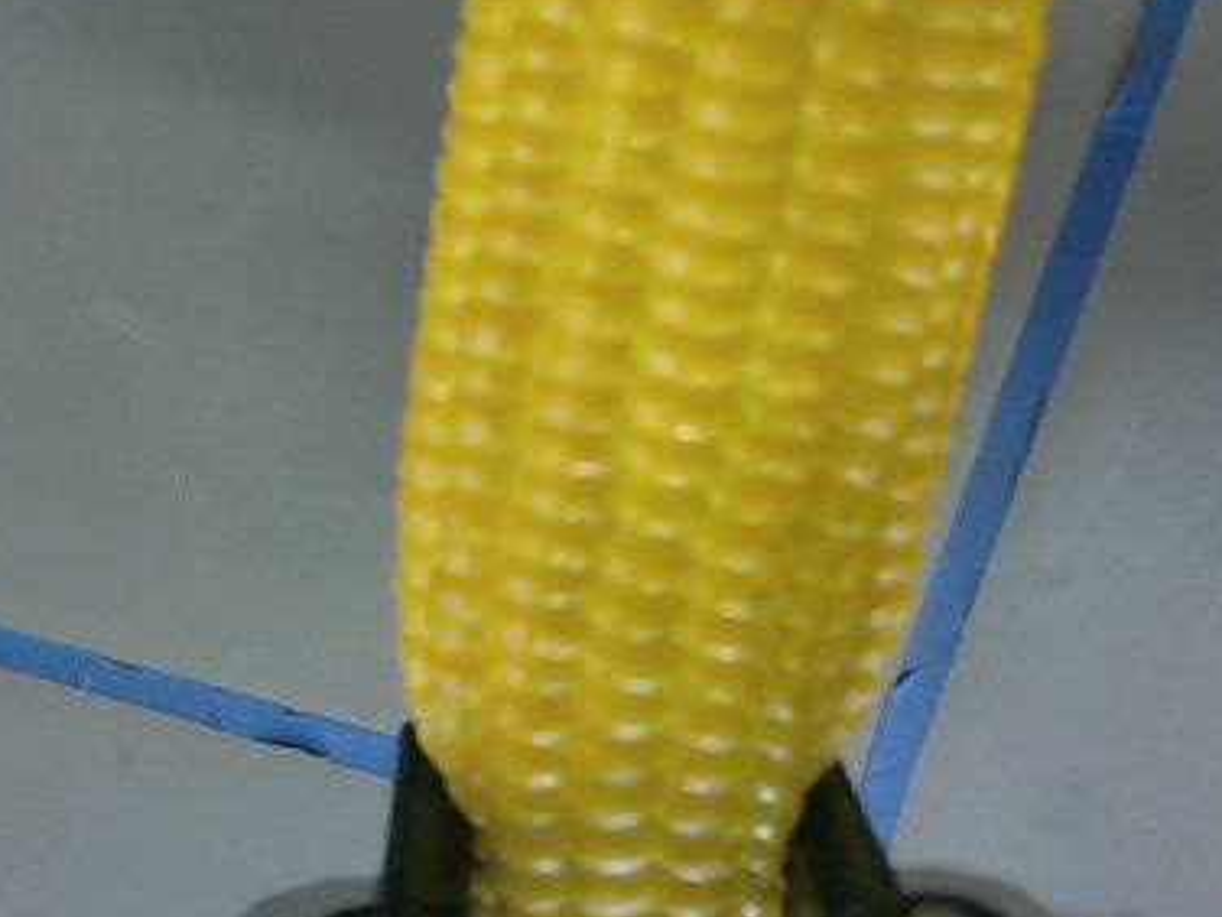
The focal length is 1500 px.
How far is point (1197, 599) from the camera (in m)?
0.32
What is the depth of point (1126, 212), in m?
0.31
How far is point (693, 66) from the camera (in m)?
0.12
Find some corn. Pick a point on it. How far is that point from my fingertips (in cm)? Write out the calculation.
Where the fingertips would meet: pixel (606, 811), depth ≈ 16.0 cm
Corn: pixel (752, 40), depth ≈ 11.5 cm
Forward = object depth - fingertip depth = 11.5 - 16.0 = -4.5 cm
Right of the fingertips ≈ 0.8 cm
Down from the fingertips ≈ -7.6 cm
Distance = √(forward² + right² + down²) = √((-4.5)² + 0.8² + (-7.6)²) = 8.9 cm
